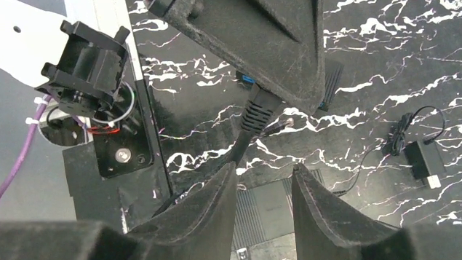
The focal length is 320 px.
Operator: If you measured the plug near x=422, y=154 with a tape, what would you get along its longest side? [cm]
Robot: 6.7cm
